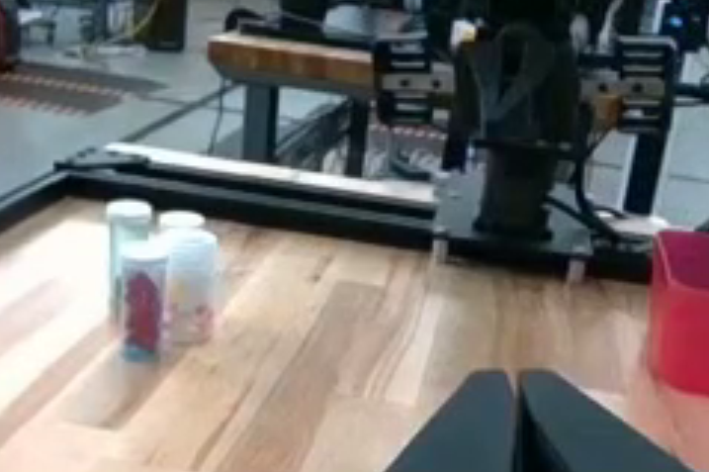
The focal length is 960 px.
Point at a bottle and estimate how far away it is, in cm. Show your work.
Pixel: (191, 244)
Edges: (192, 230), (192, 342)
Size in pixels = 342 − 230 = 112 px
True size ≈ 6.9 cm
Depth = focal length × true size ÷ size in pixels = 960 × 6.9 ÷ 112 = 59.1 cm
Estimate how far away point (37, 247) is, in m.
0.682
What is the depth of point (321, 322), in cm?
62.6
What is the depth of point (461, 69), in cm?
69.4
